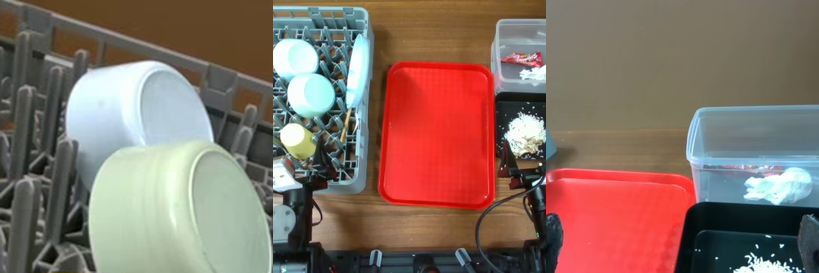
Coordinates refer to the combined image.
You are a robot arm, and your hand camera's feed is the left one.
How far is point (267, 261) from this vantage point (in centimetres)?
27.3

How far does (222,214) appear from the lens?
0.252 meters

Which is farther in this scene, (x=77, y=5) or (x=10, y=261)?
(x=77, y=5)

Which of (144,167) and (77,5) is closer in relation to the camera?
(144,167)

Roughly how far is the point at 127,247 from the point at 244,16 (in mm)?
412

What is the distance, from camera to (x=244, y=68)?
0.599 meters

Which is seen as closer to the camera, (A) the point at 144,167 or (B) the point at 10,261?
(A) the point at 144,167

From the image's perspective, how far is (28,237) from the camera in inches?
11.08

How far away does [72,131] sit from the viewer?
1.112ft

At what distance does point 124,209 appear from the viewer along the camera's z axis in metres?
0.239

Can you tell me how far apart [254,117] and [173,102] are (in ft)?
0.516

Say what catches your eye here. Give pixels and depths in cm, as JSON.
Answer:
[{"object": "mint bowl", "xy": [181, 240], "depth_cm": 22.4}]

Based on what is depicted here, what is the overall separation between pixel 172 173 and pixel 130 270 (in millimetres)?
49

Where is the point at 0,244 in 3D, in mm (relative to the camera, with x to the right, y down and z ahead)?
(-80, 66, 319)

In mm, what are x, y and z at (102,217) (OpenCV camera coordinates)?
(-15, 38, 242)

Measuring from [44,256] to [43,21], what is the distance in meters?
0.259

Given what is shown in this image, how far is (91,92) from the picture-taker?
1.105 feet

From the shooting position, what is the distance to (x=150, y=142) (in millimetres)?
321
